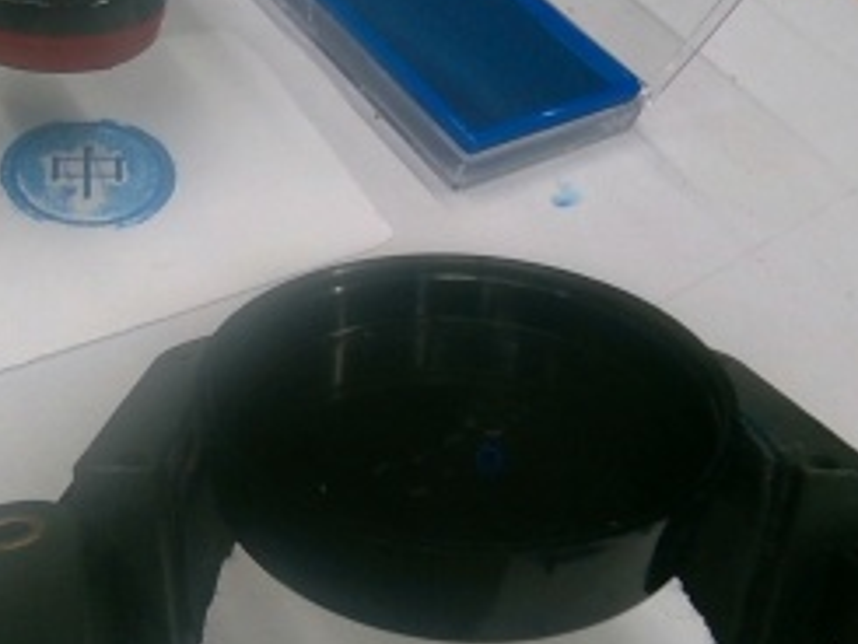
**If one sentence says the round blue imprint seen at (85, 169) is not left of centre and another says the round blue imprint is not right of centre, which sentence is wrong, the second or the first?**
the first

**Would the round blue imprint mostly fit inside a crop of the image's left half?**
yes

